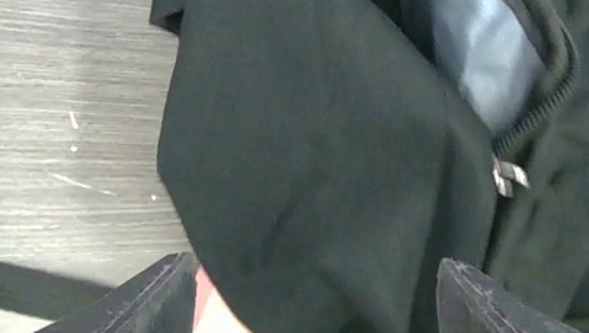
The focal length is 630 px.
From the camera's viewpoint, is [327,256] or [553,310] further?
[553,310]

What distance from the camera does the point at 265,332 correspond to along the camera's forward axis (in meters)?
0.245

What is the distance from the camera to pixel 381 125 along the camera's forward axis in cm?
21.9

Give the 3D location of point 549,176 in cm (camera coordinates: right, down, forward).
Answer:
(12.9, 0.5, 31.2)

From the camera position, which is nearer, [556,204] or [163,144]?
[163,144]

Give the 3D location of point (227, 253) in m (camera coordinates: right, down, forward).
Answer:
(-0.025, 0.033, 0.235)

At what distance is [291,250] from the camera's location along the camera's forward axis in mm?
229

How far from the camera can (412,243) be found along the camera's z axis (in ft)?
0.722

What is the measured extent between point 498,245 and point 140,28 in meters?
0.261

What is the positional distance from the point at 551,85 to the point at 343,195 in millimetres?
79

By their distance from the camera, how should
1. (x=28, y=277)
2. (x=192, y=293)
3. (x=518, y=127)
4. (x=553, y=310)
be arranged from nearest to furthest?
(x=192, y=293) → (x=518, y=127) → (x=553, y=310) → (x=28, y=277)

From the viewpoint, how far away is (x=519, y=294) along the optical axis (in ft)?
0.987

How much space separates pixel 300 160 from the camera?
0.741ft

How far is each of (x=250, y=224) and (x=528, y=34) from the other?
0.116m

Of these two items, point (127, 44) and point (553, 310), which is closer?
point (553, 310)

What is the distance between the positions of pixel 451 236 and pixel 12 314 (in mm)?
267

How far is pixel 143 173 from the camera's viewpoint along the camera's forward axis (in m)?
0.399

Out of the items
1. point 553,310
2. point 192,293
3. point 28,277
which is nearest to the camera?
point 192,293

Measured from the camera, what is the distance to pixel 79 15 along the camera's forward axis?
0.402 metres

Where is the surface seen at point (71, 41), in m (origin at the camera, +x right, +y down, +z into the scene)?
(-0.137, -0.077, 0.398)

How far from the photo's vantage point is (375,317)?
0.740 feet

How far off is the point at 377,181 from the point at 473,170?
33mm

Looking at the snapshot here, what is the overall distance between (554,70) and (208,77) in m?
0.118
